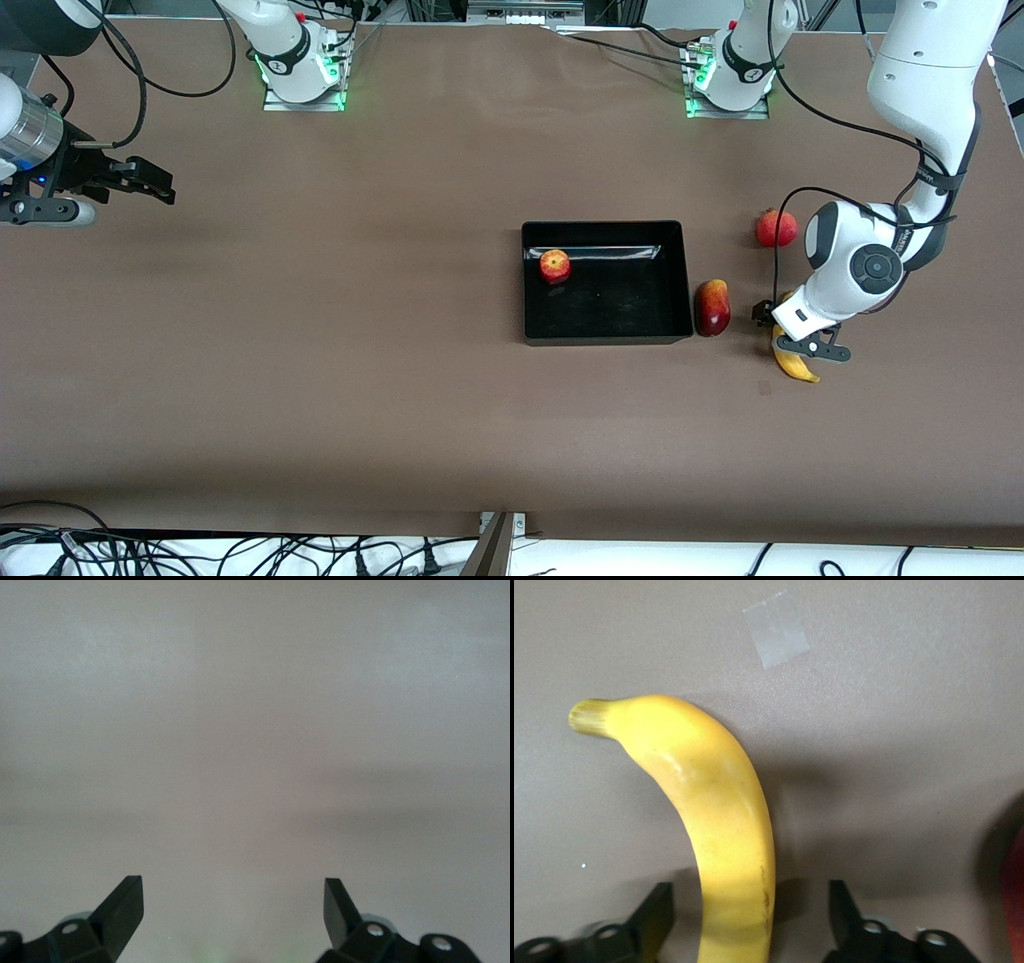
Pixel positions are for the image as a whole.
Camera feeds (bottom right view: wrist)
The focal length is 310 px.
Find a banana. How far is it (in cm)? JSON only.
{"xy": [717, 820], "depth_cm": 12.5}
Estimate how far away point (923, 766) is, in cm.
14.9
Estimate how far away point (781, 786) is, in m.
0.156
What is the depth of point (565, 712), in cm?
15.8
